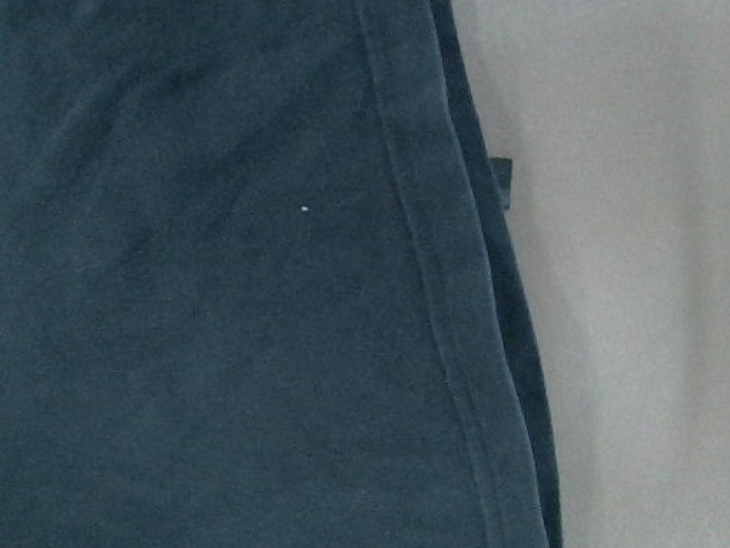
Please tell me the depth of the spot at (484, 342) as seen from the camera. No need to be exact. ~21 centimetres
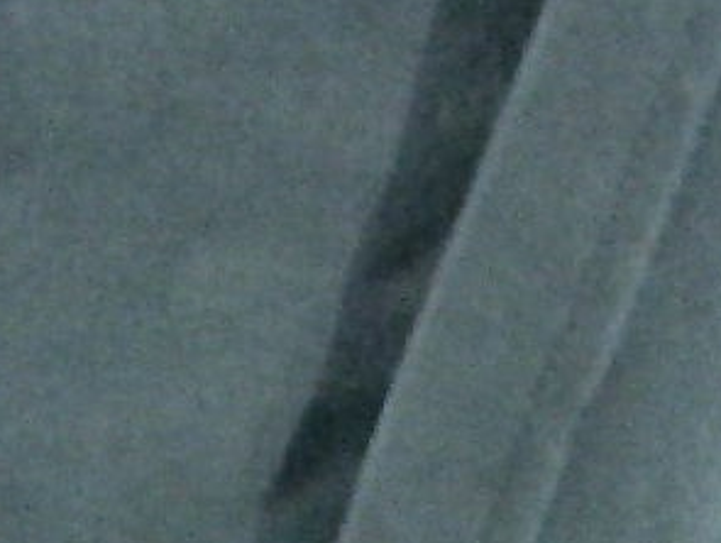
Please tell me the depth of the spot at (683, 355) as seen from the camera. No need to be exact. ~13 centimetres
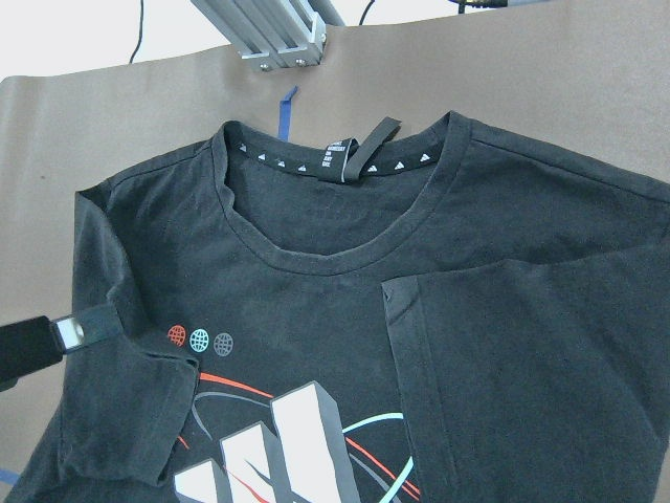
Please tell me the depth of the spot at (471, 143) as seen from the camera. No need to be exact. ~32 centimetres
